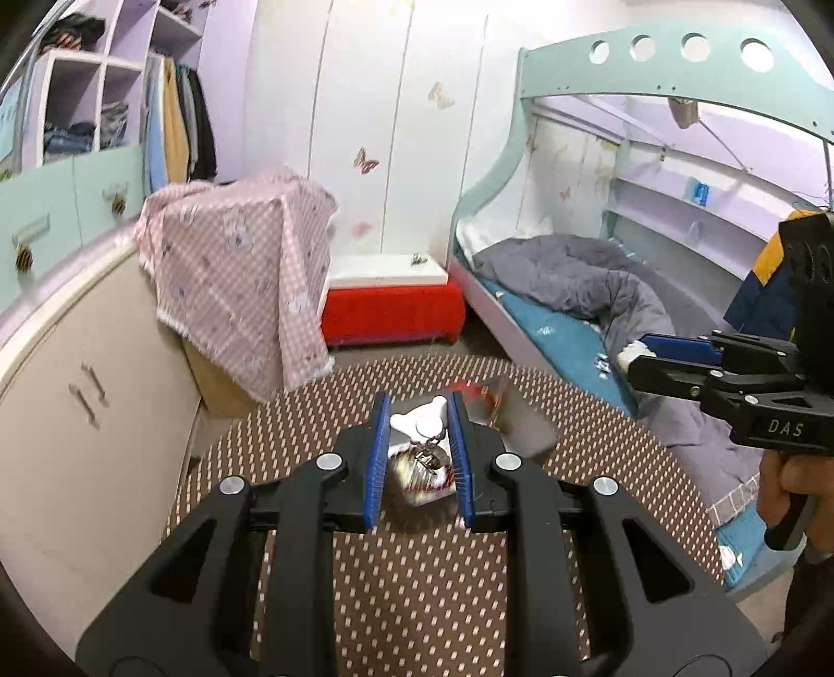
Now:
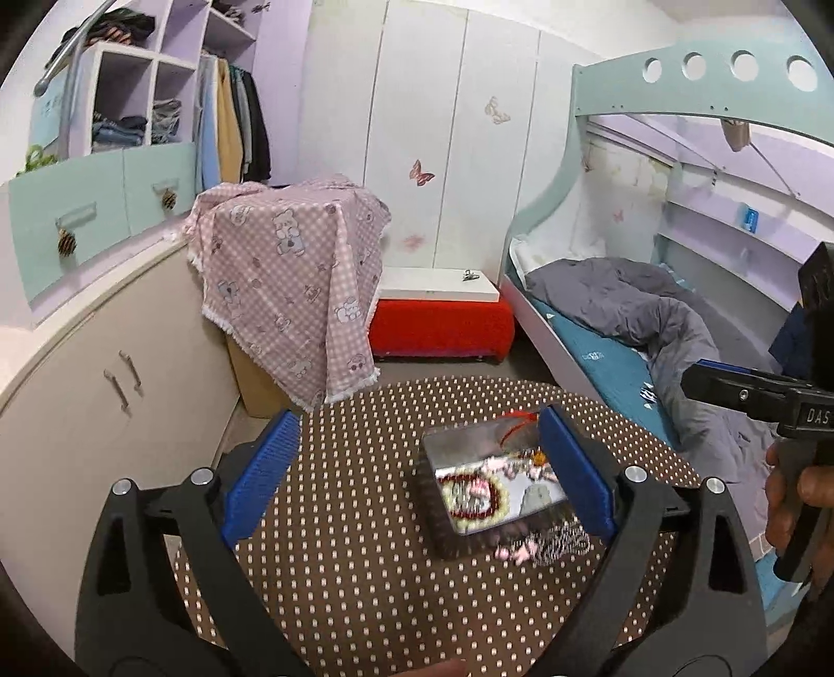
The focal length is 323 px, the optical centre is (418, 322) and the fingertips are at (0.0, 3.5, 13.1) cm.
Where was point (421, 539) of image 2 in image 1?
[383, 514]
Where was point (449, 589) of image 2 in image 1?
[416, 562]
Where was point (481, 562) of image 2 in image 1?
[443, 533]
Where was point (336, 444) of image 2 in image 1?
[294, 432]
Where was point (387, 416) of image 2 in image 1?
[340, 401]
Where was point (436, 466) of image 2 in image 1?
[390, 443]
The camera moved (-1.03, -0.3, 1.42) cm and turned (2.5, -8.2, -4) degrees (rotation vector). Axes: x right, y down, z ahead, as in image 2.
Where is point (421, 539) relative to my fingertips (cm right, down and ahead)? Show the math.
In image 1: (383, 514)
Lens distortion: too large to triangulate
Depth by eye ≈ 22.2 cm
Right of the camera ≈ 0.3 cm
Down from the camera ≈ 17.9 cm
From the fingertips = (right, down, depth) - fingertips = (0.3, 17.9, 22.2) - (0.0, 3.5, 13.1) = (0.3, 14.4, 9.1) cm
Would closing now pinch that exact spot? no
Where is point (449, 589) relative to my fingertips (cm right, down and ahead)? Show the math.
In image 1: (416, 562)
Lens distortion: too large to triangulate
Depth by eye ≈ 18.1 cm
Right of the camera ≈ 2.3 cm
Down from the camera ≈ 20.4 cm
From the fingertips = (right, down, depth) - fingertips = (2.3, 20.4, 18.1) - (0.0, 3.5, 13.1) = (2.3, 16.9, 5.0) cm
Would closing now pinch that exact spot? no
